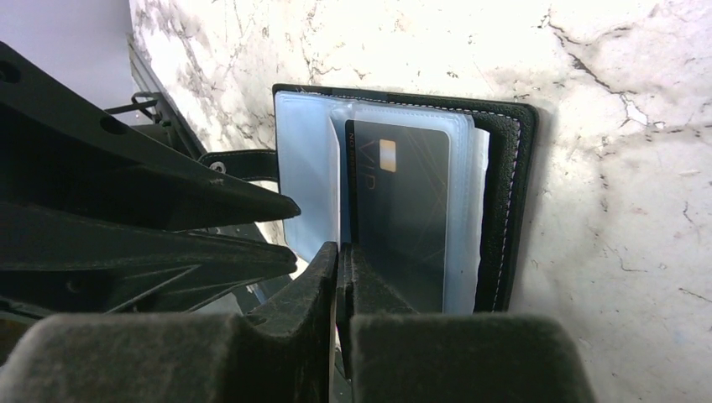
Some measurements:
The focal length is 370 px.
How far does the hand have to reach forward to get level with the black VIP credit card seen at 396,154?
It's 1.8 centimeters.
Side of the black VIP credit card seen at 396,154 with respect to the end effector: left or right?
Should be right.
